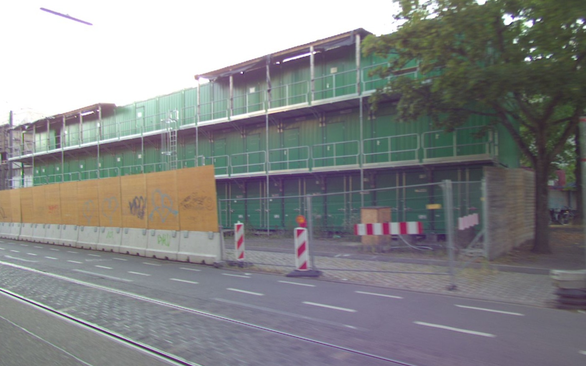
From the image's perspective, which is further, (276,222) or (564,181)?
(564,181)

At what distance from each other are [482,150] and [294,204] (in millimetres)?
8640

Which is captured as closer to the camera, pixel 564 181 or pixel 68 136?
pixel 564 181

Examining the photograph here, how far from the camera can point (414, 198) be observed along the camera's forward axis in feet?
55.3

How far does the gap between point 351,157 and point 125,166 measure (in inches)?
681

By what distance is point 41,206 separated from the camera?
872 inches

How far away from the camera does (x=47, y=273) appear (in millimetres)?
9987

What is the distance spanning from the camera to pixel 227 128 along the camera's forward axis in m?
22.8

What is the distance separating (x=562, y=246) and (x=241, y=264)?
959 centimetres

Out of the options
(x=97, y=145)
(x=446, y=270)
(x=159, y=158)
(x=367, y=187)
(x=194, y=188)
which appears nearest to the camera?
(x=446, y=270)

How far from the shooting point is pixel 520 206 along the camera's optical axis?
43.9ft

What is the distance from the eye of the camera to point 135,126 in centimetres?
2802

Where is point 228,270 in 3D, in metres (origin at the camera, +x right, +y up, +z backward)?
(-1.81, -2.36, -11.50)

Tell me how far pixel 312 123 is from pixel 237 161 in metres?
5.00

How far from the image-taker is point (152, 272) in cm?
1075

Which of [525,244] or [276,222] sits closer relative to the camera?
[525,244]

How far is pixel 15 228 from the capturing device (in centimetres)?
2509

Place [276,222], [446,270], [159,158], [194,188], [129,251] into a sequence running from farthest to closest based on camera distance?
[159,158] > [276,222] > [129,251] > [194,188] > [446,270]

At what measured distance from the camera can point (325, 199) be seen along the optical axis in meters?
19.2

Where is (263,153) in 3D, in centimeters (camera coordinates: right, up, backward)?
(-153, 143, -2150)

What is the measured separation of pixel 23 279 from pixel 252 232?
13053mm

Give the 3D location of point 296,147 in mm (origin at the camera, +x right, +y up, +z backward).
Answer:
(149, 1534, -18827)

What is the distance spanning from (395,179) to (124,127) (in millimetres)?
19753
